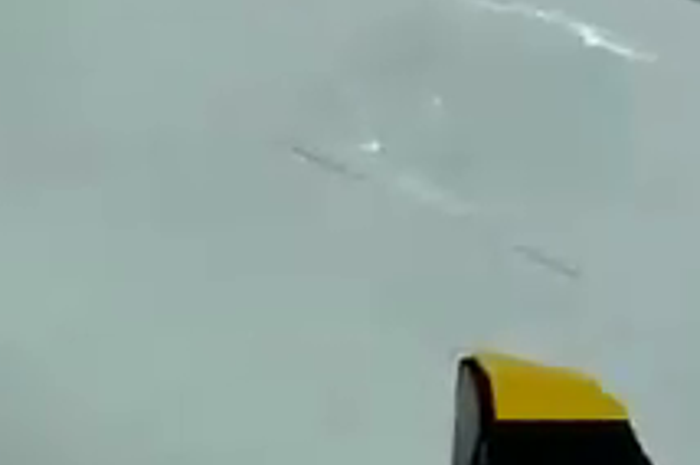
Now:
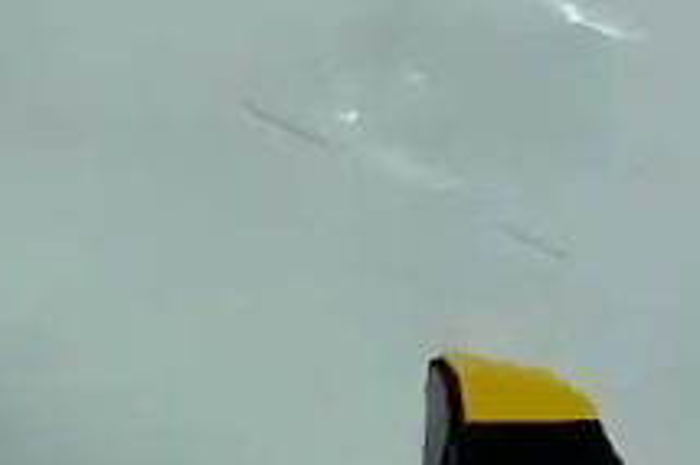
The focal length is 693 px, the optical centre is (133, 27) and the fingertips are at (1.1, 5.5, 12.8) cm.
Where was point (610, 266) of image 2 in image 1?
[628, 278]
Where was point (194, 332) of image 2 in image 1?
[214, 356]
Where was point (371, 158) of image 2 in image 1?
[392, 185]
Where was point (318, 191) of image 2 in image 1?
[338, 216]
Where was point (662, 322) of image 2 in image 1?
[681, 329]
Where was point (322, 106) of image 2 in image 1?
[340, 133]
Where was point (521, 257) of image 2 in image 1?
[540, 272]
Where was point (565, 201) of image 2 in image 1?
[583, 218]
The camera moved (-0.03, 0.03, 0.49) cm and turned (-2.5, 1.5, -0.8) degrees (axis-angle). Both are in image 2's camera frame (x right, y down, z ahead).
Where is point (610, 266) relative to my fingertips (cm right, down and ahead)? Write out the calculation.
In image 1: (628, 278)
Lens distortion: too large to triangulate
Depth by eye ≈ 22.4 cm
Right of the camera ≈ 19.7 cm
Down from the camera ≈ 9.9 cm
From the fingertips = (right, down, depth) - fingertips = (19.7, 9.9, 22.4) - (1.1, 5.5, 12.8) = (18.6, 4.4, 9.6) cm
Between the fingers? no
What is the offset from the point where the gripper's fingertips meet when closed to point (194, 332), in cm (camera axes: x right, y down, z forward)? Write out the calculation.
In image 1: (214, 356)
Lens distortion: too large to triangulate
Depth by eye ≈ 22.7 cm
Right of the camera ≈ 2.2 cm
Down from the camera ≈ 10.8 cm
From the fingertips = (right, down, depth) - fingertips = (2.2, 10.8, 22.7) - (1.1, 5.5, 12.8) = (1.1, 5.3, 9.9) cm
Between the fingers? no
